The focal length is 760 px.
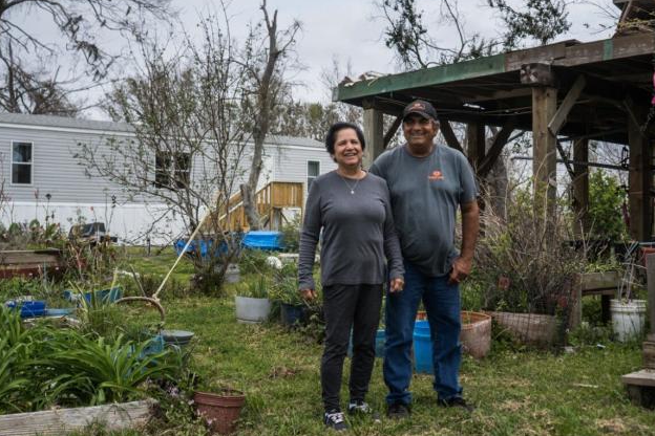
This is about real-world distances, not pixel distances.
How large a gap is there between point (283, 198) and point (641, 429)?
1772cm

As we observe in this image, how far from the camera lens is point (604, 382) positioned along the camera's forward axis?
4.76 m

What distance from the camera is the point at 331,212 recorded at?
158 inches

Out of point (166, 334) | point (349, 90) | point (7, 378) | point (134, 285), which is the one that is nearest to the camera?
point (7, 378)

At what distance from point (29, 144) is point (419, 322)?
19.3 meters

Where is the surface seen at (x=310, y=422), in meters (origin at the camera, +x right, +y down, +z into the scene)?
(-0.09, 1.05, 3.98)

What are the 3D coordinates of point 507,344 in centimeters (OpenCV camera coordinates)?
(140, 98, 595)

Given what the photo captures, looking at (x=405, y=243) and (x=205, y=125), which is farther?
(x=205, y=125)

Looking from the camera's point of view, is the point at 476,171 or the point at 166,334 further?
the point at 476,171

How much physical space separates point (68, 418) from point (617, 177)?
13.0 m

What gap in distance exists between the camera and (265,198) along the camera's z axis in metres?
21.5

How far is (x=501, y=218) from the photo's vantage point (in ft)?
22.4

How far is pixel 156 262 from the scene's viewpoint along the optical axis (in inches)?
530

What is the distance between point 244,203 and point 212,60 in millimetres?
7144

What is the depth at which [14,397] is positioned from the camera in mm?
3764

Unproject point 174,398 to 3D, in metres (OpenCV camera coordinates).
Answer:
(-0.79, 0.93, 4.00)

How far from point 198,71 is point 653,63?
18.8ft

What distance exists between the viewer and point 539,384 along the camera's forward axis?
482cm

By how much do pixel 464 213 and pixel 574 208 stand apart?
7590 millimetres

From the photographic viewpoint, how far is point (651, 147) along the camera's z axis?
35.1 ft

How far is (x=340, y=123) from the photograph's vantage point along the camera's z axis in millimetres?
4186

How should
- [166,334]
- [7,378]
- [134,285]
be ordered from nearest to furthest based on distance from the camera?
[7,378]
[166,334]
[134,285]

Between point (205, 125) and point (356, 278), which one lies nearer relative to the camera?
point (356, 278)
